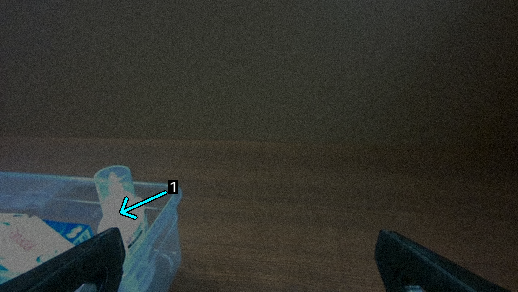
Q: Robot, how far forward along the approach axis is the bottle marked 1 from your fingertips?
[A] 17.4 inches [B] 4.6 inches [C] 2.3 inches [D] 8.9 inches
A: [B] 4.6 inches
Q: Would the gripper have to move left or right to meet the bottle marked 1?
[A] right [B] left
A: [B] left
